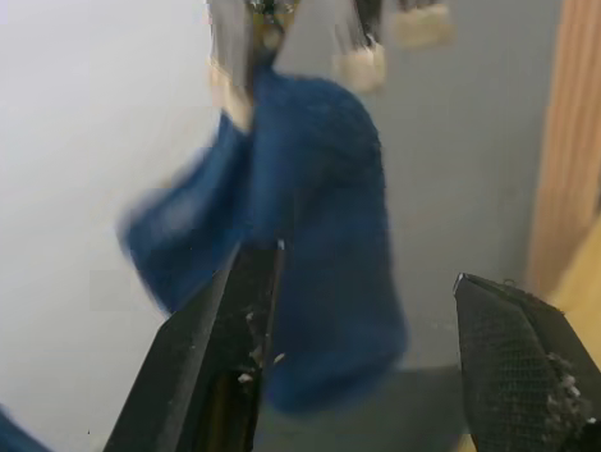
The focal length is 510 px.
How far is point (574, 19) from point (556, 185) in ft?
0.446

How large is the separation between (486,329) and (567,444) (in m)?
0.028

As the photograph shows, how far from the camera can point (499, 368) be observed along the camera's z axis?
3.16 inches

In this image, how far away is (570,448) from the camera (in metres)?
0.061

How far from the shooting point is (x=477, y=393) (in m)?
0.088

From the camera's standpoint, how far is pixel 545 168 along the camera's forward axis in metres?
0.422

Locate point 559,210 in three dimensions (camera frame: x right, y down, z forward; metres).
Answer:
(0.232, -0.014, 0.436)

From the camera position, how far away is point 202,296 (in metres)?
0.080

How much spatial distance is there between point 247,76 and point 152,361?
0.077 meters

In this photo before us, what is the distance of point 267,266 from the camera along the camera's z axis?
0.287 feet

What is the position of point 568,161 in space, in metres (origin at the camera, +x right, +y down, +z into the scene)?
(0.223, -0.053, 0.406)

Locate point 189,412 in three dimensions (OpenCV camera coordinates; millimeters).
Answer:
(-13, 23, 62)

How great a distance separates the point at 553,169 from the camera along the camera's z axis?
41.7 cm

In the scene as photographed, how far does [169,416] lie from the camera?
62 mm

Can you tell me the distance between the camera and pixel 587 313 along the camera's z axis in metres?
0.330
